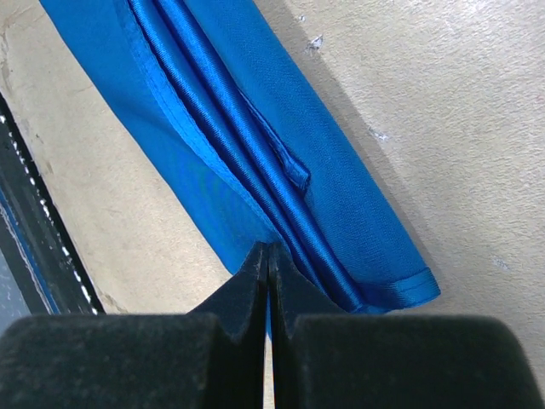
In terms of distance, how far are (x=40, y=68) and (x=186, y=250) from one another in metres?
0.152

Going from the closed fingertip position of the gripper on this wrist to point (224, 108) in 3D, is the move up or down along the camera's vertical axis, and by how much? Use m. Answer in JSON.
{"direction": "up", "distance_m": 0.052}

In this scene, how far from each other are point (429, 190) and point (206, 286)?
124mm

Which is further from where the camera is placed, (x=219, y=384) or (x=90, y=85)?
(x=90, y=85)

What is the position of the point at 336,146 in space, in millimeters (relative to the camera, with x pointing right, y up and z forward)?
(22, 19, 125)

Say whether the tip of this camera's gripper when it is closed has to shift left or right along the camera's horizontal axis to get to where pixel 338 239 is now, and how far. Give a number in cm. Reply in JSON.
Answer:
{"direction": "right", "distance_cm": 2.5}

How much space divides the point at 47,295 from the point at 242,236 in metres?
0.245

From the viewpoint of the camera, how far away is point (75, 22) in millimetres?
172

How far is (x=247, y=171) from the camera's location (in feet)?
0.435

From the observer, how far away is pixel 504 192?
0.106 meters

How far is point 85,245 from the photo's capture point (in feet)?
0.850

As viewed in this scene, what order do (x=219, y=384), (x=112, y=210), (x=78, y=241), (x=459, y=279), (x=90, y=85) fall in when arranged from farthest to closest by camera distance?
1. (x=78, y=241)
2. (x=112, y=210)
3. (x=90, y=85)
4. (x=459, y=279)
5. (x=219, y=384)

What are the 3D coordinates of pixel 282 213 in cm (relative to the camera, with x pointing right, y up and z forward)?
(0.3, -0.3, 13.3)

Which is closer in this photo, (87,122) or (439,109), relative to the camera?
(439,109)

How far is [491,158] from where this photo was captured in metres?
0.106

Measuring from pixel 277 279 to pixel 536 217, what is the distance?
7.5 cm

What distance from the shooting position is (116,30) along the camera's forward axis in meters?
0.154

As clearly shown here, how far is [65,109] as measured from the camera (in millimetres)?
227

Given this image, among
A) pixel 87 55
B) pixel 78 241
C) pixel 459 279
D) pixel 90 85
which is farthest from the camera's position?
pixel 78 241

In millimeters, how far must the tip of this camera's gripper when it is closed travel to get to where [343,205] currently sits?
38

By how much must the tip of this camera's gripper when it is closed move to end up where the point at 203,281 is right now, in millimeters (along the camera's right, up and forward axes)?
(-35, -23, 45)

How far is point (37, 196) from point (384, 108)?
26.7 cm

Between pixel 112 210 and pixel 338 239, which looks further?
pixel 112 210

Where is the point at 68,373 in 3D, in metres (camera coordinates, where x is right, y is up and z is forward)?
(-0.017, -0.014, 0.030)

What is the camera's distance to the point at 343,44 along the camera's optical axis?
121 mm

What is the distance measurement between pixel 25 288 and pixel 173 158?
0.874 ft

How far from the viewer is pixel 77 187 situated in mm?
244
